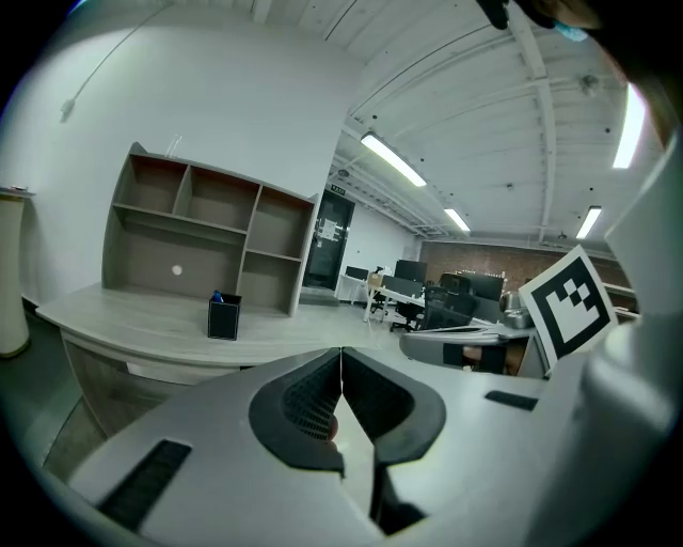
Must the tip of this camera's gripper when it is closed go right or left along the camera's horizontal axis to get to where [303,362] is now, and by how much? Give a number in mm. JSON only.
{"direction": "left", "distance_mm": 29}

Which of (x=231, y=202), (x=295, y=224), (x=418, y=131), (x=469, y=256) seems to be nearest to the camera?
(x=231, y=202)

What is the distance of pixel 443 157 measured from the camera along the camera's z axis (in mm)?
1859

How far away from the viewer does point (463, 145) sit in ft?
4.863

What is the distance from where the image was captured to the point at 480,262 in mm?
3910

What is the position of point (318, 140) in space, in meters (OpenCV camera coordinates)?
(-0.125, -0.769, 0.789)

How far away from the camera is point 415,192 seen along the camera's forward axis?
10.125 feet

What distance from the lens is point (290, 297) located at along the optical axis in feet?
2.471

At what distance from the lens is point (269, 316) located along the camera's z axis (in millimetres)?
662

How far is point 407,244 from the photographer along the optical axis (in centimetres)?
514.5

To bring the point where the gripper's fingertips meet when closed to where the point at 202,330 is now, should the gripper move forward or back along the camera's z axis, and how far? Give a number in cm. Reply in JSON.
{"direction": "forward", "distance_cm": 28.4}

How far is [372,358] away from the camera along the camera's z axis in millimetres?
89

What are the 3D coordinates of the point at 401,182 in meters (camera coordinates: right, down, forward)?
(1.227, -1.782, 2.858)

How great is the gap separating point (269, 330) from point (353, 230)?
3.870 m

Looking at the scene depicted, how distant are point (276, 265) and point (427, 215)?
4.450 m

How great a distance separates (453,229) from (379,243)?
2.379 m

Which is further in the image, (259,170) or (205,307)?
(259,170)

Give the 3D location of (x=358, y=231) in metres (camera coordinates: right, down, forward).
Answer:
(0.477, -1.074, 4.193)

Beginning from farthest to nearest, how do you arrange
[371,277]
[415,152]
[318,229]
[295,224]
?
[318,229] > [371,277] > [415,152] > [295,224]

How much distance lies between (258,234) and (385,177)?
3001mm

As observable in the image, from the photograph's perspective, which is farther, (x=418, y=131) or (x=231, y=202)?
(x=418, y=131)

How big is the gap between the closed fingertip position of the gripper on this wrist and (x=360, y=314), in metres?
3.575

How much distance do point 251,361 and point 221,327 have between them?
13.8 cm

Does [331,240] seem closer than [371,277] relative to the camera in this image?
No

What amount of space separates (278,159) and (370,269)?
159.71 inches

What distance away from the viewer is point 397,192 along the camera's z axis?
10.489 ft

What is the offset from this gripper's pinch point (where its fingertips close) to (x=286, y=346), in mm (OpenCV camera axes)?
(-178, 186, 364)
